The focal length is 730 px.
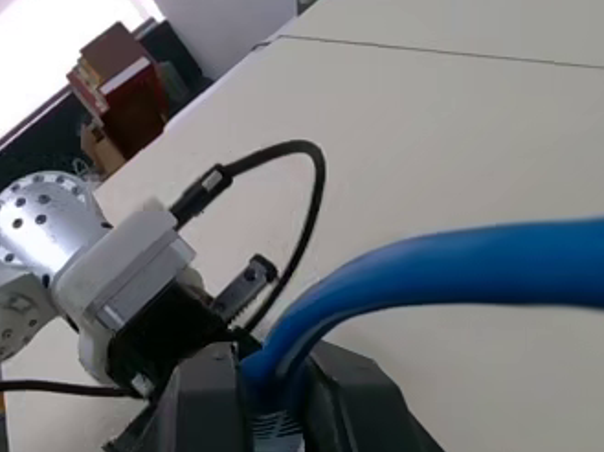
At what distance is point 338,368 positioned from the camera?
3.30 inches

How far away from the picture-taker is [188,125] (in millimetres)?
754

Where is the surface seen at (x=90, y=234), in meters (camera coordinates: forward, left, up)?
(0.286, 0.085, -0.003)

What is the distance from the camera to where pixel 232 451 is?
0.07 m

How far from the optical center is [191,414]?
7.2cm

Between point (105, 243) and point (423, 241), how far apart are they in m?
0.21

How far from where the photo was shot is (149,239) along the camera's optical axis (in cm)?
26.5

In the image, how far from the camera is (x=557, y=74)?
1.453 ft

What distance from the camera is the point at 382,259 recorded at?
0.07 m

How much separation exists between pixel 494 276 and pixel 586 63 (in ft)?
1.34

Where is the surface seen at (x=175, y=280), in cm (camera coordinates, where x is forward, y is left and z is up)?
(27.6, 4.9, -2.1)

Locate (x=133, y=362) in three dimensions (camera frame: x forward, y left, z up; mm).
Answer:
(278, 67, -54)

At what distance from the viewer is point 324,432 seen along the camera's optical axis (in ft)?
0.25

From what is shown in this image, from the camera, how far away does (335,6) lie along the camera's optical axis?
2.523 ft
